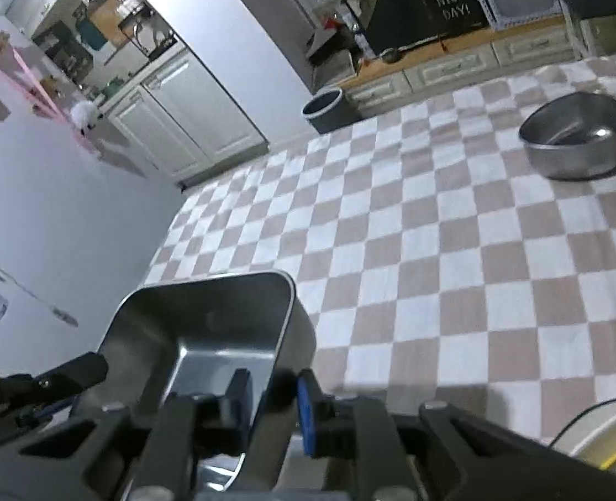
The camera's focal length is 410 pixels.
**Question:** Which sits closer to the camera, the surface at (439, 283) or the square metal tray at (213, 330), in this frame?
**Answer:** the square metal tray at (213, 330)

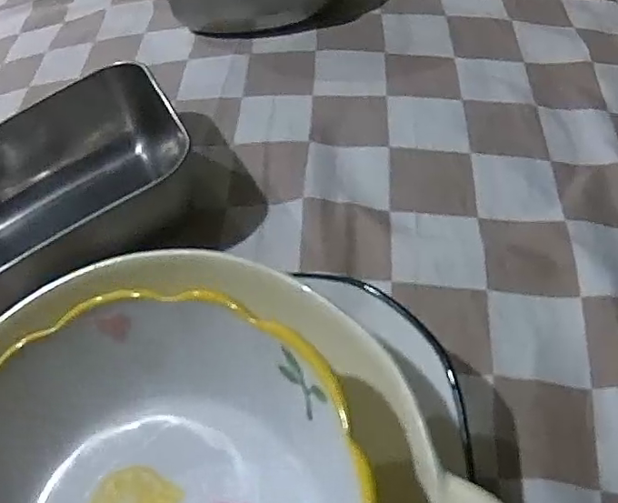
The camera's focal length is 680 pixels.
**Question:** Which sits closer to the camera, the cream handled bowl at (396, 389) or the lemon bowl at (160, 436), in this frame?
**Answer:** the cream handled bowl

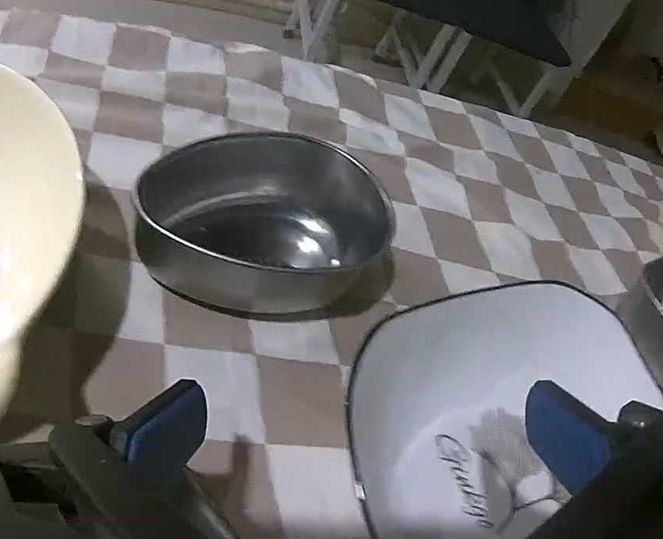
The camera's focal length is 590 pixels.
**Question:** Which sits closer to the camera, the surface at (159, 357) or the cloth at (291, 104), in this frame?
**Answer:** the surface at (159, 357)

